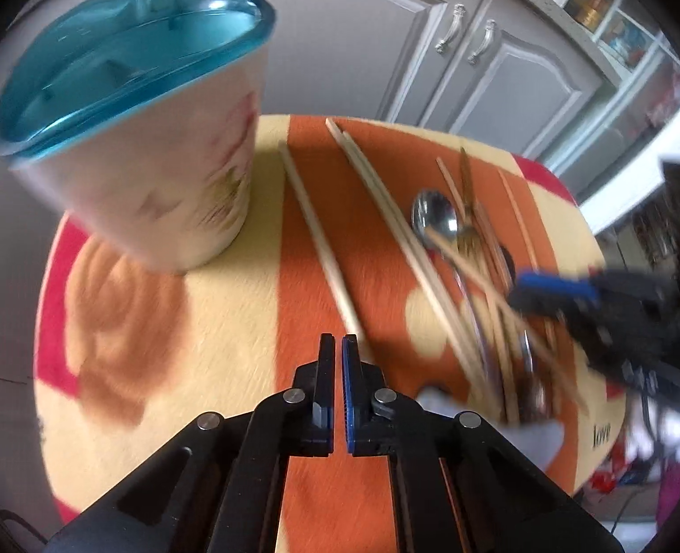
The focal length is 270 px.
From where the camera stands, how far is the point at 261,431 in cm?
6.0

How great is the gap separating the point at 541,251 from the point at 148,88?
0.965 feet

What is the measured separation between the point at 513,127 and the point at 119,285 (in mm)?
781

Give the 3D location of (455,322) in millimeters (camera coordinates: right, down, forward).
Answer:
(73, 29, 159)

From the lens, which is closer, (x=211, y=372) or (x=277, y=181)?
(x=211, y=372)

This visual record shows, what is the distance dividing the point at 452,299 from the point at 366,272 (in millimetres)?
61

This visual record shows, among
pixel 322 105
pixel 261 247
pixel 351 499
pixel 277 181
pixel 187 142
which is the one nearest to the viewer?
pixel 187 142

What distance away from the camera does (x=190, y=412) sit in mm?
113

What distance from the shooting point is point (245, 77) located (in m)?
0.065

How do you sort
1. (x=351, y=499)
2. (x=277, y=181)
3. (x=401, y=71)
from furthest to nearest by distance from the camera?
(x=401, y=71) > (x=277, y=181) > (x=351, y=499)

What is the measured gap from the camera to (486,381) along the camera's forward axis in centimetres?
15.0

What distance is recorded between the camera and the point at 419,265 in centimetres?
16.8

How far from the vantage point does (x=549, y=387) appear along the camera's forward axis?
0.158m

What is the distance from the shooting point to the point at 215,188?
0.096 metres

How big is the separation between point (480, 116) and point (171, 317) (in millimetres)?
661

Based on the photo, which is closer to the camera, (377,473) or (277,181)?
(377,473)

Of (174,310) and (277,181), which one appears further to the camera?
(277,181)

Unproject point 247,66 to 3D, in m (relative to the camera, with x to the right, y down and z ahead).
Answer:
(-0.028, -0.064, 0.062)

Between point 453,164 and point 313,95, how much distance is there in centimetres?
32.1

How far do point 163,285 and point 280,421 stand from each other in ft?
0.379

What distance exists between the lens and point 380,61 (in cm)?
35.4

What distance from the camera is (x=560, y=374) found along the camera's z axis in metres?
0.165

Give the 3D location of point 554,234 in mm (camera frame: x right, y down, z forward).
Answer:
(234, -46, 228)
